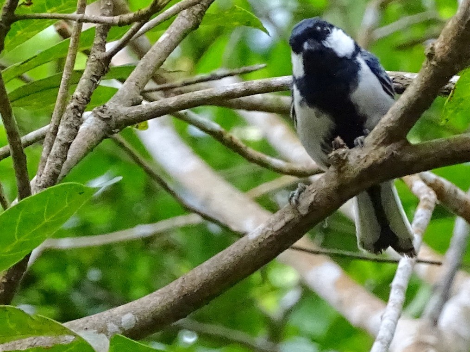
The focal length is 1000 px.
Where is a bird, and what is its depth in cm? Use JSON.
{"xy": [349, 117], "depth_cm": 58.6}
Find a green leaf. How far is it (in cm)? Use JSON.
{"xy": [58, 1], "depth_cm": 44.9}
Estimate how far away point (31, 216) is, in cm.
35.9
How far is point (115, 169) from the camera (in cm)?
77.4
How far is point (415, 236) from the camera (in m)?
0.582
